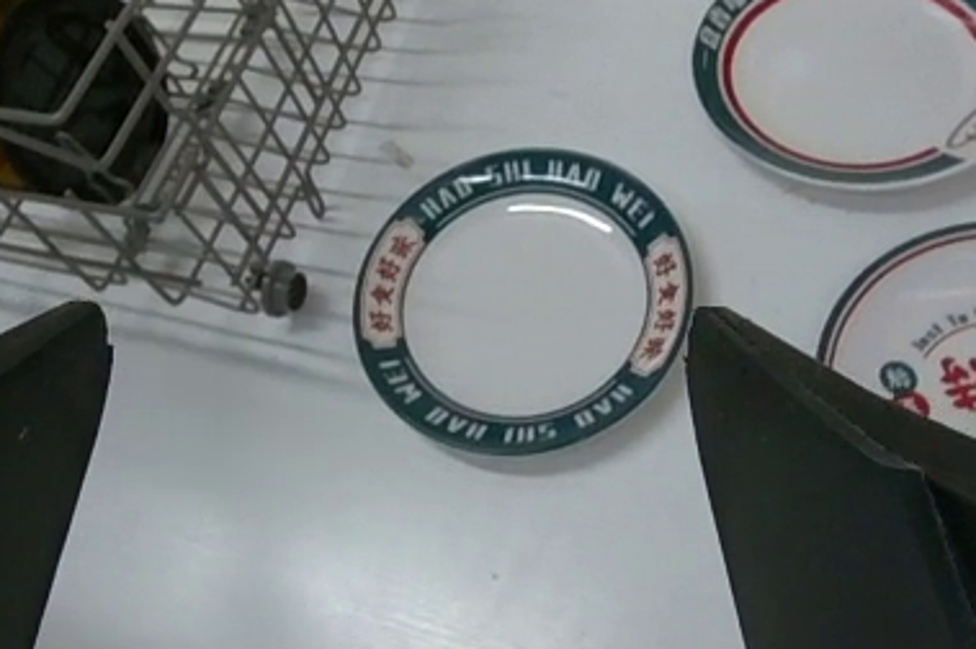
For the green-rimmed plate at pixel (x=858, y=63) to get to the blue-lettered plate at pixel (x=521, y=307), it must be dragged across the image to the left.
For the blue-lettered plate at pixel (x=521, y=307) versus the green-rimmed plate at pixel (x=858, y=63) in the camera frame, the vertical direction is down.
